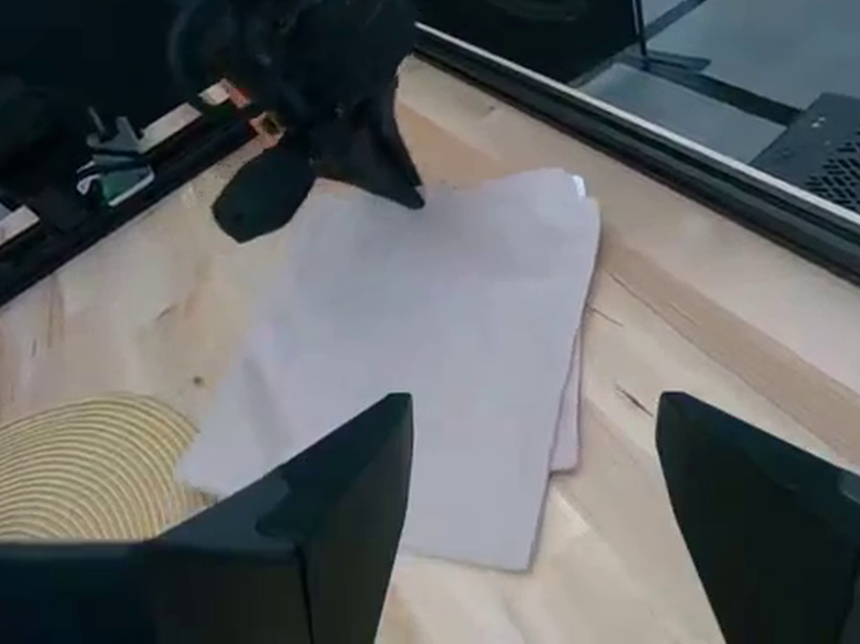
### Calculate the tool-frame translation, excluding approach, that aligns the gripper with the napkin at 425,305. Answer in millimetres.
Left: 44 millimetres, down: 80 millimetres.

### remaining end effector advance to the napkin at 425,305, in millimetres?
275 millimetres.

